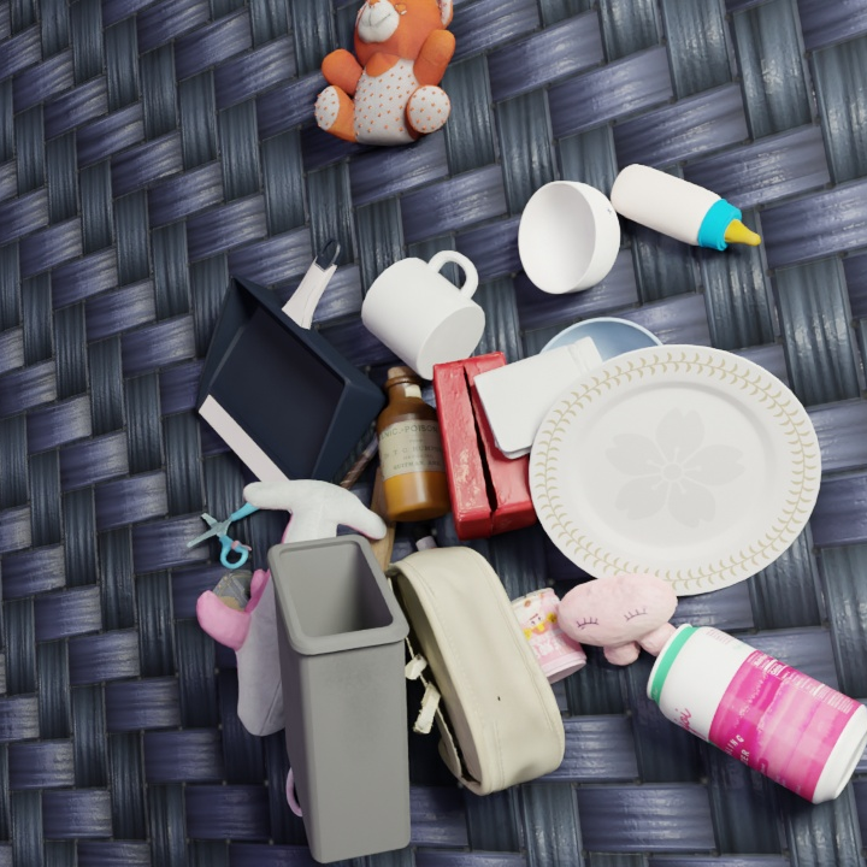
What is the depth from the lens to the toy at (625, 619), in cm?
98.8
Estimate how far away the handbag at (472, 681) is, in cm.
102.9
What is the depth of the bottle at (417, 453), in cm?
113.0
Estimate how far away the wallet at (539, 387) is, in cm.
98.1
